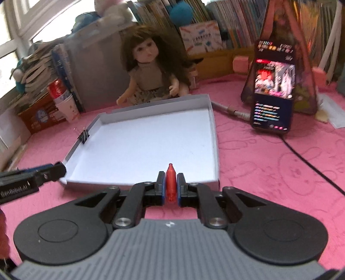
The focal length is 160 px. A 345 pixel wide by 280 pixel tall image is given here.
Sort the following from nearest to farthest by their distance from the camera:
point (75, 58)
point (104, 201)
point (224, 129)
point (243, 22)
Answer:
point (104, 201) < point (224, 129) < point (243, 22) < point (75, 58)

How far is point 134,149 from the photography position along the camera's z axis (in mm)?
315

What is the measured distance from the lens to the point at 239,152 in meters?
0.243

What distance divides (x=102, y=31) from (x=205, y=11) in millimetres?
347

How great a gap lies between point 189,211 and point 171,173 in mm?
101

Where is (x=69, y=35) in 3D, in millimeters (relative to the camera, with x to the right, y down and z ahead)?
(-383, -387, 428)

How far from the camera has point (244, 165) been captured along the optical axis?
221 mm

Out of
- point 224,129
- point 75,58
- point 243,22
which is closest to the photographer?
point 224,129

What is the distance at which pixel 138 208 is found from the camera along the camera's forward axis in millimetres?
68

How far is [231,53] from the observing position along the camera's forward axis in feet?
1.384

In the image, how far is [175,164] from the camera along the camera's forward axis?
0.259 metres

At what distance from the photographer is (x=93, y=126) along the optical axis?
0.396m

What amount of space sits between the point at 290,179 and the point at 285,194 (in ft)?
0.088

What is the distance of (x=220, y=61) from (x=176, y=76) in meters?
0.157

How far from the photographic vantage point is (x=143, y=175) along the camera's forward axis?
257 mm

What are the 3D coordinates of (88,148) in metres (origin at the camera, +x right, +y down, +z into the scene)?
(-0.200, 0.027, 0.356)

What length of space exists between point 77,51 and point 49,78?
0.154 meters

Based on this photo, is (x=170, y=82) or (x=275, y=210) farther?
(x=170, y=82)

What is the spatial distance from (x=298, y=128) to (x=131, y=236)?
0.326 meters

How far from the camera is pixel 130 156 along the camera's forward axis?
0.302 metres

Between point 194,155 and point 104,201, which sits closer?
point 104,201

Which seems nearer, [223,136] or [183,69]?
[223,136]

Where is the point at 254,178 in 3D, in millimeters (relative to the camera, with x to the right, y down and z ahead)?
(118, 59, 199)
